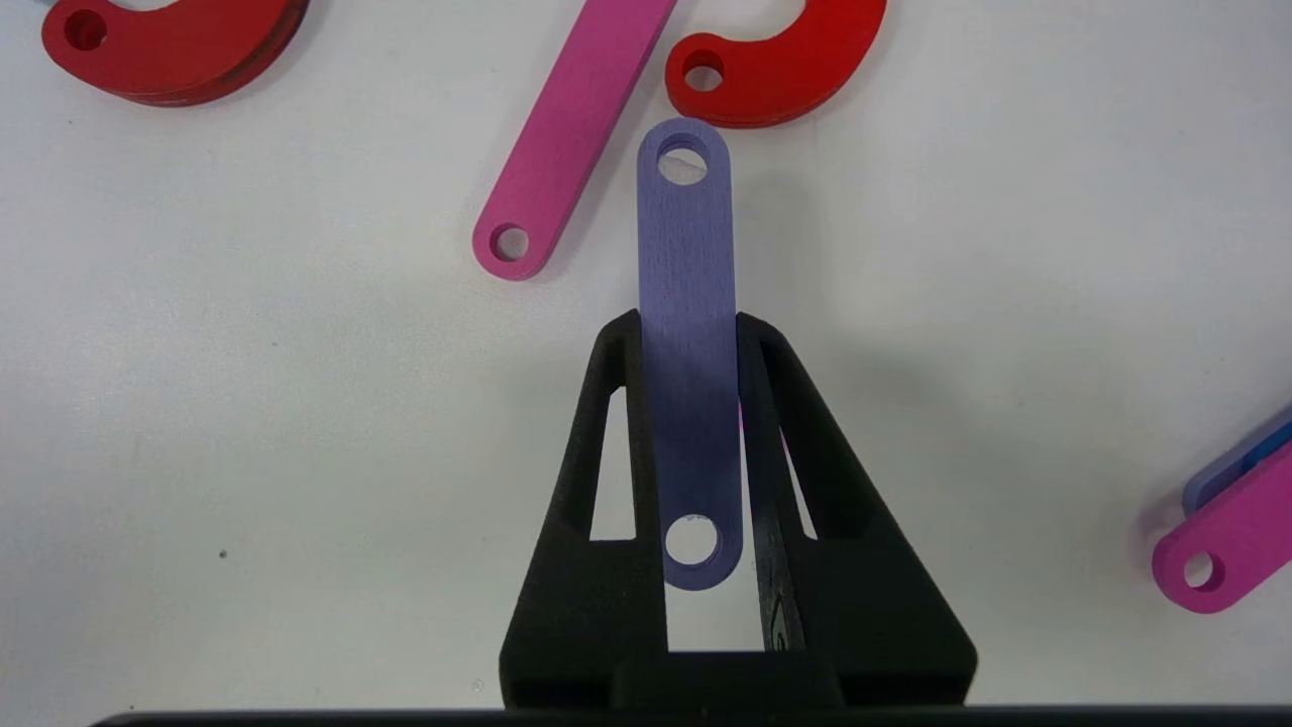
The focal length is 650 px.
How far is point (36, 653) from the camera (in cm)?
15.6
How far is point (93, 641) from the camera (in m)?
0.156
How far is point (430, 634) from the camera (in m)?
0.158
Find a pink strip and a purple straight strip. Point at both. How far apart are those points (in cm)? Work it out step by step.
Pink strip: pixel (575, 131), depth ≈ 15.4 cm
Purple straight strip: pixel (685, 252), depth ≈ 12.0 cm
Difference in the image plane ≈ 4.2 cm
Depth difference = 15.4 - 12.0 = 3.4 cm
Total distance = √(difference in the image plane² + depth difference²) = √(4.2² + 3.4²) = 5.4 cm
